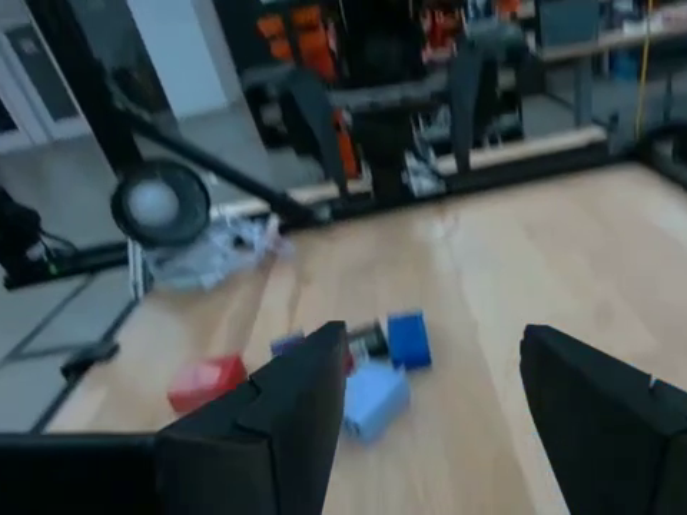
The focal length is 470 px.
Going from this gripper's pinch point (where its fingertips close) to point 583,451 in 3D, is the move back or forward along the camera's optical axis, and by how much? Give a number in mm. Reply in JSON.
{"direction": "back", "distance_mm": 34}

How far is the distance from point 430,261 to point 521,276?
0.115 m

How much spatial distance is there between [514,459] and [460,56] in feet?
0.870

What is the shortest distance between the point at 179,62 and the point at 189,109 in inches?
18.33

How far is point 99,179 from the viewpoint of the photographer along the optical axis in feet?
13.138

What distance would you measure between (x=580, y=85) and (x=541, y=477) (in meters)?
2.561

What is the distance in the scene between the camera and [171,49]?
15.427 feet

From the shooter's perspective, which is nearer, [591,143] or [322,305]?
[322,305]

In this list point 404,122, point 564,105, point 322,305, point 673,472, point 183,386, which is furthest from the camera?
point 564,105

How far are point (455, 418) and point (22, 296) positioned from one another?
3.436m

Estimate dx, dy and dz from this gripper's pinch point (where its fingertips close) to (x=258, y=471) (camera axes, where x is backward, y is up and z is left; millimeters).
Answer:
(52, -7, 31)

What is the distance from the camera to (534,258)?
499 millimetres

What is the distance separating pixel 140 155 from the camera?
2.241 ft

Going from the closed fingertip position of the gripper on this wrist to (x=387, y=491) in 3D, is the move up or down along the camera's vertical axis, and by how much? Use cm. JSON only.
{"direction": "down", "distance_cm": 14.0}

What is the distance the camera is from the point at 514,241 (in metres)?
0.539

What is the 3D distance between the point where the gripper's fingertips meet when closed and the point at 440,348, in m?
0.323

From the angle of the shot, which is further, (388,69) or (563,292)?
(563,292)

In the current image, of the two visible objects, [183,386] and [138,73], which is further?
[138,73]

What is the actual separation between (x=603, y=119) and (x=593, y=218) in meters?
3.026

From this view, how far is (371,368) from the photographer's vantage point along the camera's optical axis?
0.377 meters

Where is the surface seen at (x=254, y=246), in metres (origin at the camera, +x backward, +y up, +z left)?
(-0.670, 0.015, 0.125)

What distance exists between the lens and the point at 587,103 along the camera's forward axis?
2400 mm

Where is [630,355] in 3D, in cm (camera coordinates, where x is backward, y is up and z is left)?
(-34.7, -7.8, -22.9)

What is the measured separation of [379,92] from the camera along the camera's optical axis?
0.303 meters

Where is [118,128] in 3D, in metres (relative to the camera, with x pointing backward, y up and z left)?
(-0.657, 0.177, 0.305)

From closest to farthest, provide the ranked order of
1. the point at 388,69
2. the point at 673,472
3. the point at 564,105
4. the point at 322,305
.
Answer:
the point at 673,472, the point at 388,69, the point at 322,305, the point at 564,105

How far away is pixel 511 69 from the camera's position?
0.952ft
